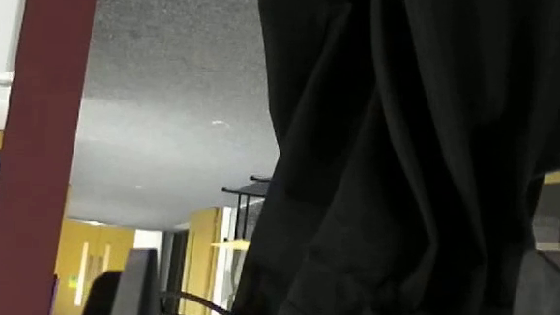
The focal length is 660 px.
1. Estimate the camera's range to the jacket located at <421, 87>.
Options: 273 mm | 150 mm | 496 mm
273 mm
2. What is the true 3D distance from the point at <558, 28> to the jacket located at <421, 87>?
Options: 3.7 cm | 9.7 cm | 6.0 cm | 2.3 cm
6.0 cm
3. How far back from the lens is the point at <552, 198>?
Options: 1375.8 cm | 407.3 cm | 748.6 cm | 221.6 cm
407.3 cm
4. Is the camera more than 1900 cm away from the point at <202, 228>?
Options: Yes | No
No
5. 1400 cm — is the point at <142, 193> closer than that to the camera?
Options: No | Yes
Yes
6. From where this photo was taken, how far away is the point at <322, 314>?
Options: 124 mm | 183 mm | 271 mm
271 mm
